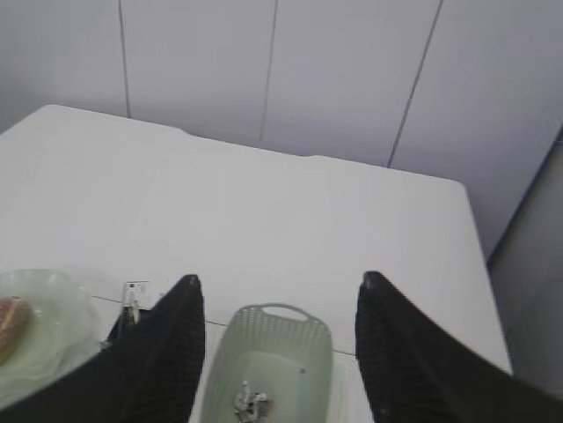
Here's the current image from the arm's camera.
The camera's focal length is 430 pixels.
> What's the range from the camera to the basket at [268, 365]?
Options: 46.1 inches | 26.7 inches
26.7 inches
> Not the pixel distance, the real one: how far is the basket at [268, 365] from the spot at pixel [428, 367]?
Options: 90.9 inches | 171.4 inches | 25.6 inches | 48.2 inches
25.6 inches
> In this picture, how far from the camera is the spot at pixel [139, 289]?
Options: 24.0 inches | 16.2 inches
24.0 inches
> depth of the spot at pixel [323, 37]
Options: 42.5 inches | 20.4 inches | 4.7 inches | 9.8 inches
42.5 inches
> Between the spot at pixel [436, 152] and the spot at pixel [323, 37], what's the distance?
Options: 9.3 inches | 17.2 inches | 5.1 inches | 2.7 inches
17.2 inches
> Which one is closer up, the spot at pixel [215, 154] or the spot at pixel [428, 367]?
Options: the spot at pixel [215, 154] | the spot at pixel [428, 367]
the spot at pixel [428, 367]
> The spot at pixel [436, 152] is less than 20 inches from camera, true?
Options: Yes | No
No
